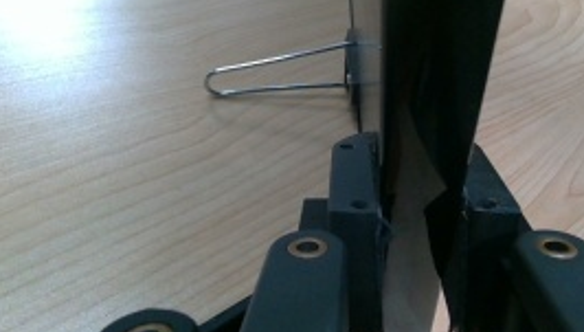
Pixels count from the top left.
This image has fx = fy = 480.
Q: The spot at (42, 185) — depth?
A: About 7.2 inches from the camera.
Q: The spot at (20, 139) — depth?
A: About 7.7 inches from the camera.
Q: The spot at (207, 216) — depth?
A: About 7.4 inches from the camera.
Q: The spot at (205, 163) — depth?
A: About 8.0 inches from the camera.
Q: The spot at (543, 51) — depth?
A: About 12.9 inches from the camera.
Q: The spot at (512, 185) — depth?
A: About 9.1 inches from the camera.
